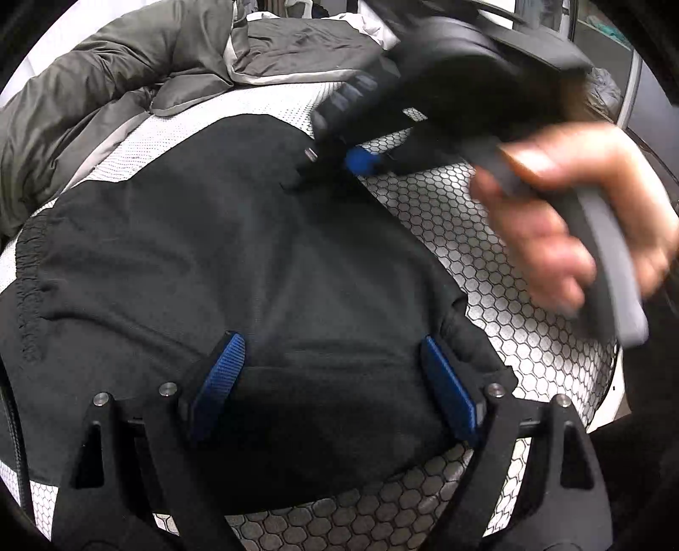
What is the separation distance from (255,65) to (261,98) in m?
0.151

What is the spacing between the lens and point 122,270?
156mm

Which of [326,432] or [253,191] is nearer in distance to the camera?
[326,432]

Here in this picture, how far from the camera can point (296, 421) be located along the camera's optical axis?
0.116m

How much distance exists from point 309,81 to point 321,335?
1.830 feet

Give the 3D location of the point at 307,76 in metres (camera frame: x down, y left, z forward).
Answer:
(-0.425, 0.060, 0.460)

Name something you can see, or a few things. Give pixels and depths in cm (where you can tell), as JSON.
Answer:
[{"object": "black pants", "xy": [203, 254], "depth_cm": 17.0}, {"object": "white honeycomb-patterned mattress", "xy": [509, 296]}, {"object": "crumpled grey duvet", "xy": [105, 84]}]

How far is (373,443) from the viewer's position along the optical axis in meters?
0.110

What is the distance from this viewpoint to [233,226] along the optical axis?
0.175m

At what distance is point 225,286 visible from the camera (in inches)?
6.32

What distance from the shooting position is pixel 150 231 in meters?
0.172

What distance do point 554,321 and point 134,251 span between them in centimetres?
31.9

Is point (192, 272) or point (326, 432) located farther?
point (192, 272)

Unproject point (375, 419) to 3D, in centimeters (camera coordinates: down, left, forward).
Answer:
(7.6, -2.1, 11.6)

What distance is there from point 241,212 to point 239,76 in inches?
20.18

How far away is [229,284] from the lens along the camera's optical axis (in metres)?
0.161

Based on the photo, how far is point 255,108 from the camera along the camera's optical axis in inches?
16.27

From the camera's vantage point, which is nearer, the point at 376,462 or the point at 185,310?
the point at 376,462
